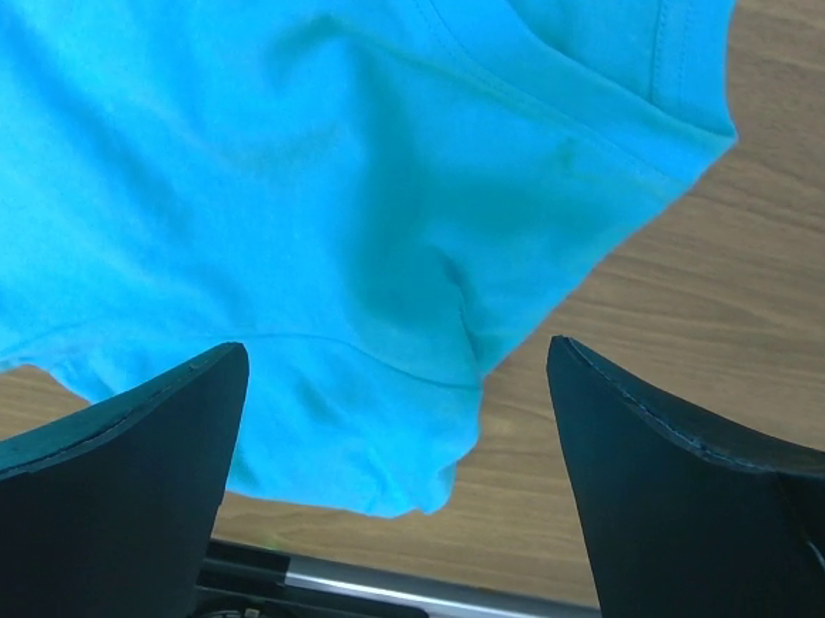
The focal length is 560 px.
The left/right gap between the gripper fingers and the t-shirt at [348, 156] measures 0.7 in left.
Depth-wise, along the approach, the t-shirt lies in front of the fingers by 2.7 in.
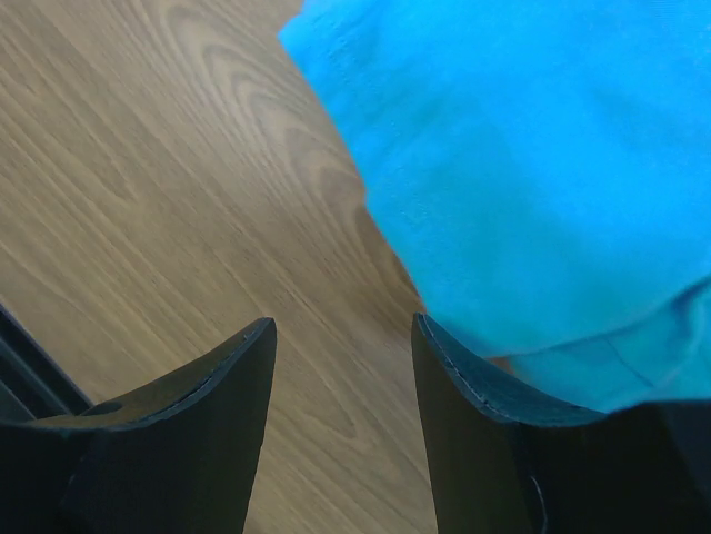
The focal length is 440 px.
The left/right gap between the gripper fingers and the cloth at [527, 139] measures 2.3 in right.
Depth-wise, along the approach, the cloth lies in front of the fingers by 1.6 in.
